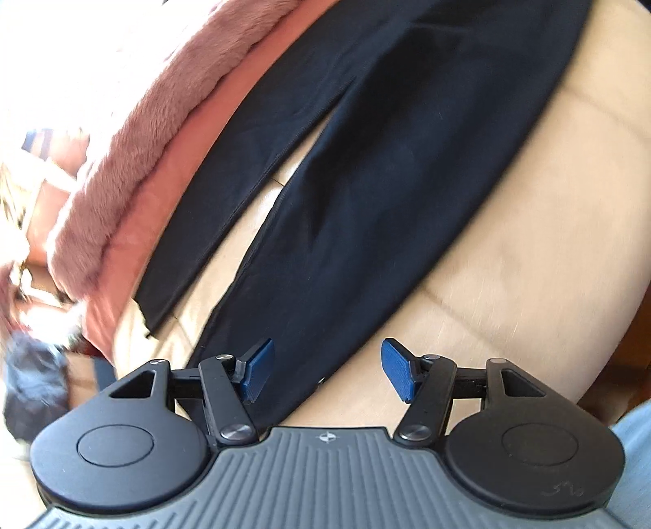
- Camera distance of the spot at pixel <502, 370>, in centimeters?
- 8.6 cm.
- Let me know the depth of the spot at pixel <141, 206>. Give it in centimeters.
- 45.3 cm.
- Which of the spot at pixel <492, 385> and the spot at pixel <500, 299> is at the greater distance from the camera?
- The spot at pixel <500, 299>.
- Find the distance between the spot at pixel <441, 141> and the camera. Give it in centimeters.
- 20.9 cm.
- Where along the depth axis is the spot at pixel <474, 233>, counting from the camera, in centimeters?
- 18.6 cm.
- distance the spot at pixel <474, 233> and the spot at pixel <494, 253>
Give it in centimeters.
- 2.0 cm.
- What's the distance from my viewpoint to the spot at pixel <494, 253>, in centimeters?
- 17.6 cm.
